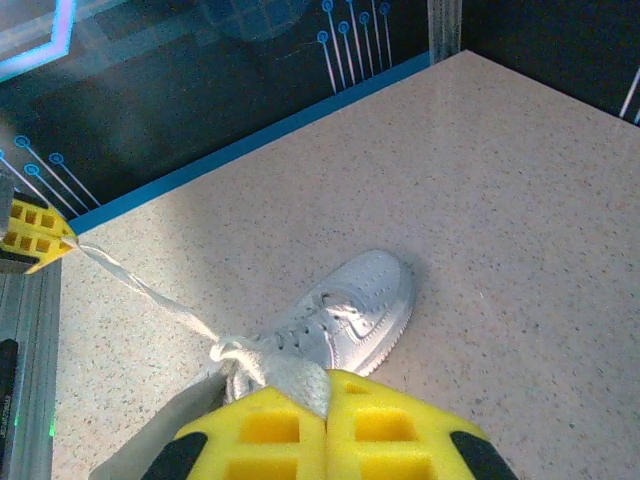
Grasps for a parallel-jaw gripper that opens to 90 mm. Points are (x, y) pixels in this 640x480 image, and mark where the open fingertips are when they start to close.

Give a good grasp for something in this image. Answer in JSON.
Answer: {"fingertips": [[98, 278], [119, 259]]}

